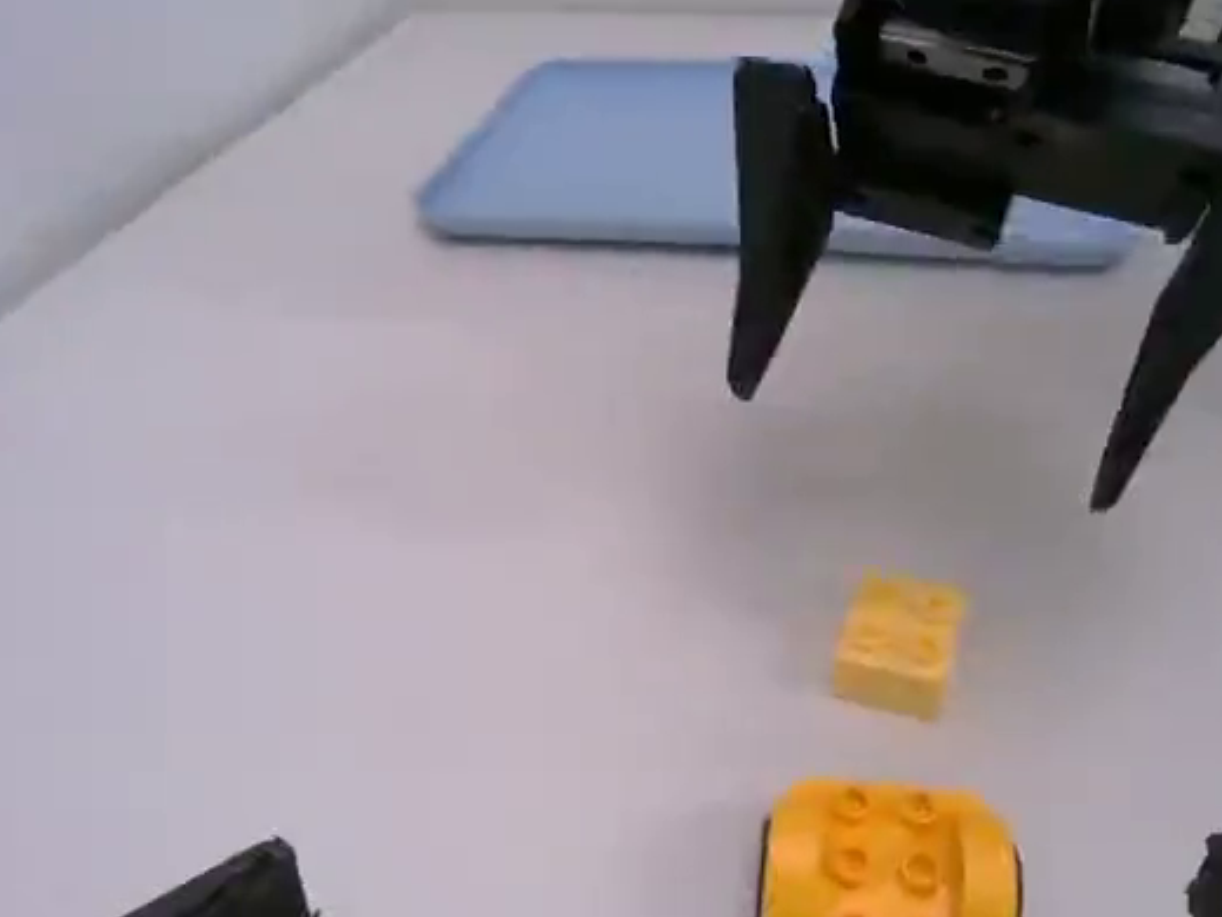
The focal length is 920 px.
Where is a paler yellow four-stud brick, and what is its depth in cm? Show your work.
Pixel: (896, 652)
Edge pixels: (882, 709), (913, 579)
Size in the image = sqrt((913 - 882)**2 + (709 - 579)**2) = 134 px
True size ~ 4.0 cm
Distance = focal length * true size / size in the image = 920 * 4.0 / 134 = 27.5 cm
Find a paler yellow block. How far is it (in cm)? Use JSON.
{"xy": [889, 899], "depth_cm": 20.8}
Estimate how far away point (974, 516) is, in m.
0.331
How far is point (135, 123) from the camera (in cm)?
52.7
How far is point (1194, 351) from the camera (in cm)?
20.5
